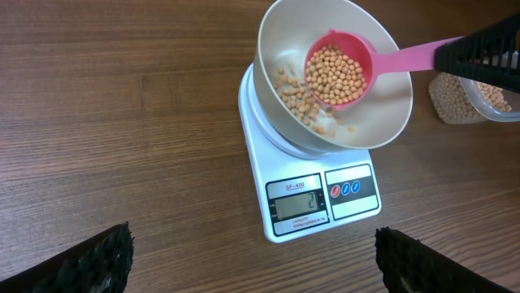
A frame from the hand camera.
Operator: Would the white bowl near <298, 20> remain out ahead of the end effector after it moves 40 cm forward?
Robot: no
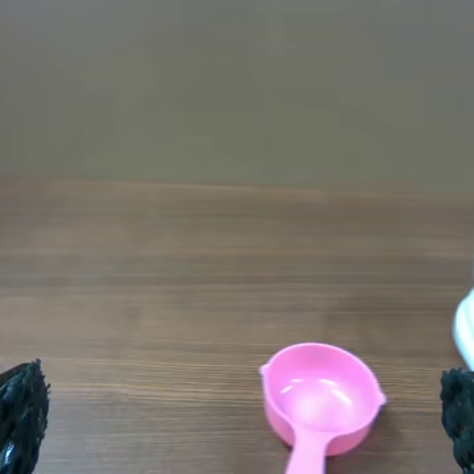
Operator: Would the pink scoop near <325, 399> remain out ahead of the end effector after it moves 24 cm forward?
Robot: no
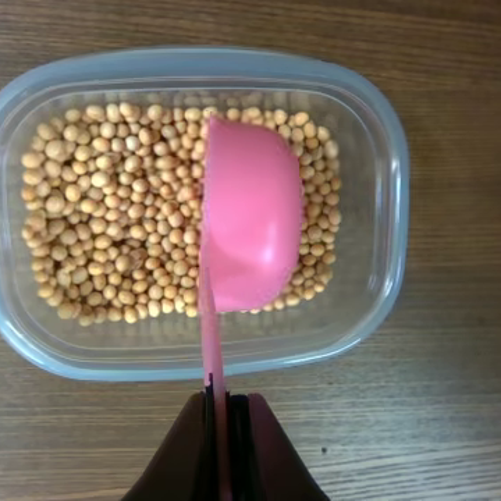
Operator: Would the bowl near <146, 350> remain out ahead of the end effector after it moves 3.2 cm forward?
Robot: yes
